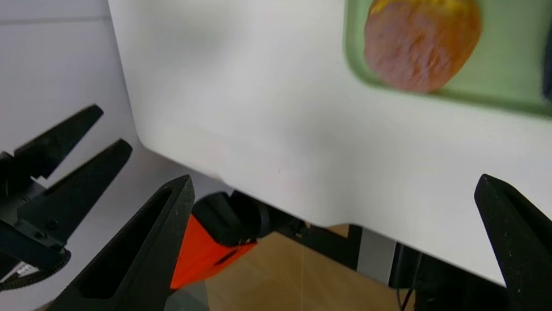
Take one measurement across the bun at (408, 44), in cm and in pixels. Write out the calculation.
Physical size ≈ 7.1 cm
Endpoints: (364, 44), (476, 44)
Apparent size = 476 − 364 = 112 px
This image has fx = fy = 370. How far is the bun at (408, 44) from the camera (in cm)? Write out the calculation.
Distance = focal length × physical size ÷ apparent size = 370 × 7.1 ÷ 112 = 23.5 cm
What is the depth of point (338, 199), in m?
0.385
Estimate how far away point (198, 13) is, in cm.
42.5
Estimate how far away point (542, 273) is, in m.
0.088
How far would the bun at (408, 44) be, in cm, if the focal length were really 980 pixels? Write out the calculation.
Distance = focal length × physical size ÷ apparent size = 980 × 7.1 ÷ 112 = 62.1 cm
